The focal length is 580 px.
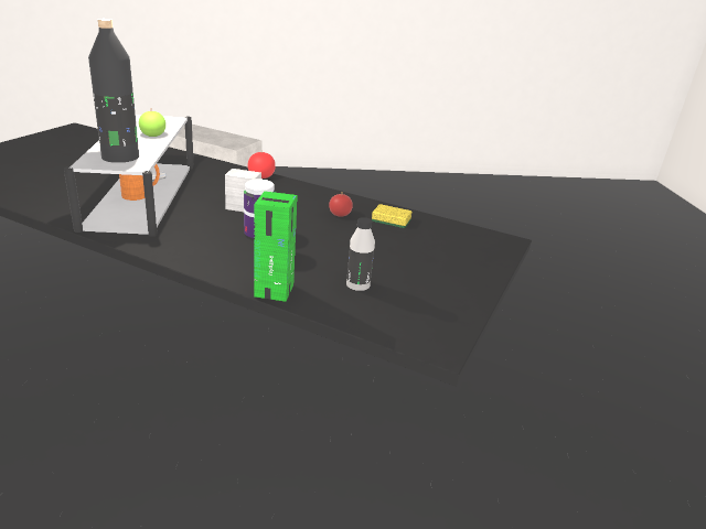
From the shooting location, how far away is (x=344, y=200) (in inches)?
60.57

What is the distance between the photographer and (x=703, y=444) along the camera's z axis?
6.925 feet

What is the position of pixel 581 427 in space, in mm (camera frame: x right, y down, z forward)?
(811, 578, 2129)

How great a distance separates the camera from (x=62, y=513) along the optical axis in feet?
5.285

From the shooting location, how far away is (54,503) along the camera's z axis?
5.366ft

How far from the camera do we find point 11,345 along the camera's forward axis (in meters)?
2.219

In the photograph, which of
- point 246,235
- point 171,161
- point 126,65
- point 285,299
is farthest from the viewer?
point 171,161

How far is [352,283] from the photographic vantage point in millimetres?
1243

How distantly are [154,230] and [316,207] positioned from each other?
0.446 m

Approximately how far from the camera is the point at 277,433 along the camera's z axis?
1.956 meters

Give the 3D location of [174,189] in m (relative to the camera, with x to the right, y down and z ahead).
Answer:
(-0.504, -0.214, 1.625)

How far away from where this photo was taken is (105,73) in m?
1.252

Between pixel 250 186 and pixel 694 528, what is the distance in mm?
1637

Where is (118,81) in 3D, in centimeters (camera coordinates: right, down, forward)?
(-52.1, -40.9, 127.0)

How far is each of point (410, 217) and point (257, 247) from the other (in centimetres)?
56.9

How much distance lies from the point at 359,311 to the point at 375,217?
436mm

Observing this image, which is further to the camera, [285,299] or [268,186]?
[268,186]

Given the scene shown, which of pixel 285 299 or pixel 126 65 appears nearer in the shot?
pixel 285 299

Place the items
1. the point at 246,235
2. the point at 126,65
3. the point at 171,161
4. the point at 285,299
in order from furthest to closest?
the point at 171,161, the point at 246,235, the point at 126,65, the point at 285,299

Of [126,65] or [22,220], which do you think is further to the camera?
[22,220]

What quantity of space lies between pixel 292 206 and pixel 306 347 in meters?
1.347

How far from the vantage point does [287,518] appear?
5.495 feet

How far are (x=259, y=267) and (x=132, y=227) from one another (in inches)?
17.27
